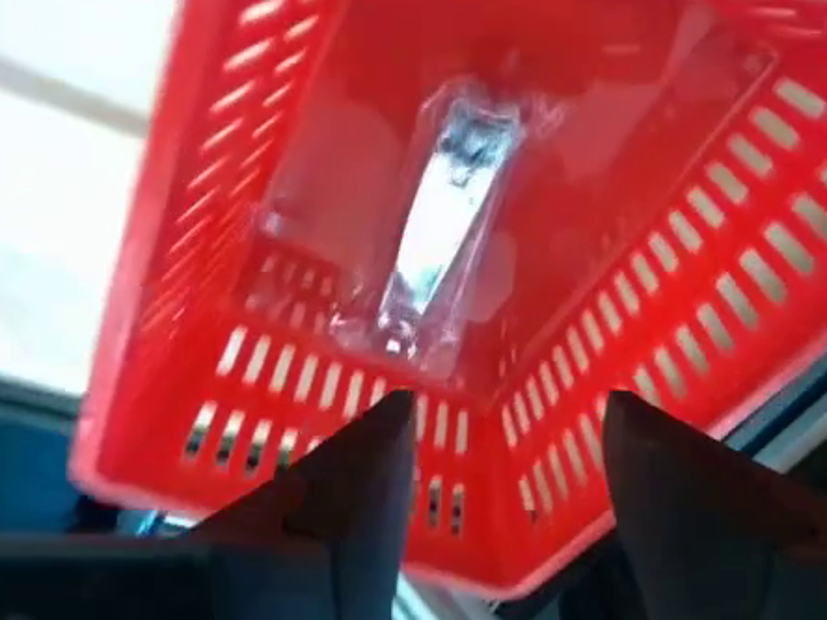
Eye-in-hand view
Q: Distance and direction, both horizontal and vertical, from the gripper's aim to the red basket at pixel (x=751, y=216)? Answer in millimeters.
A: 52 millimeters to the right; 30 millimeters up.
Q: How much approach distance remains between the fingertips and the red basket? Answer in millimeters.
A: 29 millimeters.
